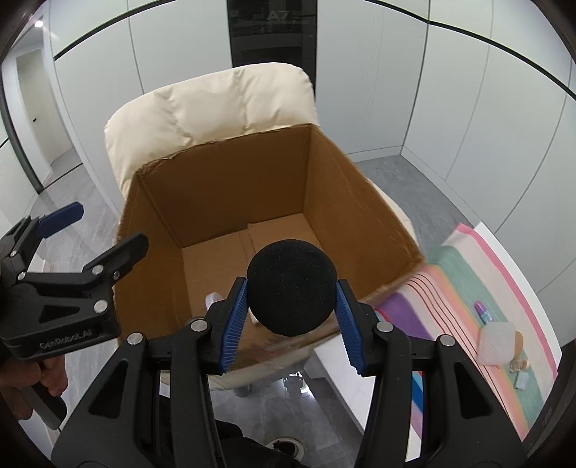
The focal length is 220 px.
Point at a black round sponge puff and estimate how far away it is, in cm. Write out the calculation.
Location: (292, 278)
Edges: (290, 239), (294, 336)
Apparent size = √((294 - 290)² + (336 - 239)²) = 97 px
Real size ≈ 5.4 cm
Depth = focal length · real size / apparent size = 220 · 5.4 / 97 = 12.2 cm
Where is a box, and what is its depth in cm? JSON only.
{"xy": [208, 205], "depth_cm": 37.9}
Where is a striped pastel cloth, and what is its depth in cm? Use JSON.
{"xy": [464, 272], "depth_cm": 34.5}
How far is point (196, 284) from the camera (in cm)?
38.5
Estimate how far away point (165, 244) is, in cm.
34.6
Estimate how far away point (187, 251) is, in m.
0.428
